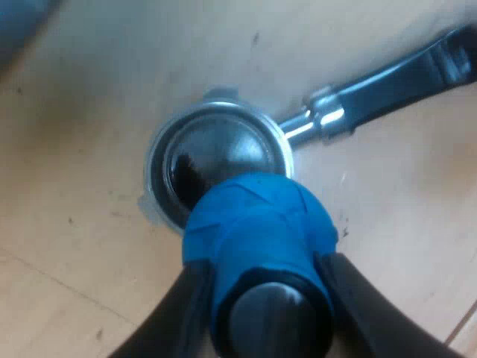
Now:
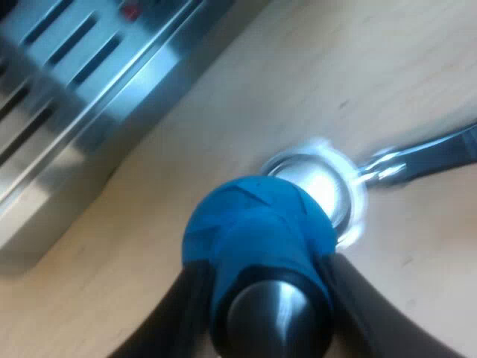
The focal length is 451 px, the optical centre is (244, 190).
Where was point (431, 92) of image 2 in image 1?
[368, 11]
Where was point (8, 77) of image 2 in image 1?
out of view
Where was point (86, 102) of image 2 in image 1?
out of view
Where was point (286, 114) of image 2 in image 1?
[181, 58]
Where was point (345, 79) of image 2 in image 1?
[255, 2]
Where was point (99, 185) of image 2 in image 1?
out of view
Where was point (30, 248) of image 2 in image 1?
out of view
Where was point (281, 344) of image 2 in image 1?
moved
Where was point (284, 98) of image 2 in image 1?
[175, 36]
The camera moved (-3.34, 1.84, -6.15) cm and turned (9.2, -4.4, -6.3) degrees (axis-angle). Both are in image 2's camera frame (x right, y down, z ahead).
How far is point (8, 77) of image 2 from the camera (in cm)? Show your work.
Match in image 1: out of view, so can't triangulate
Estimated depth ~ 21.5 cm
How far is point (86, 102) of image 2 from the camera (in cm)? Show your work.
Match in image 1: out of view, so can't triangulate
Estimated depth ~ 21.7 cm
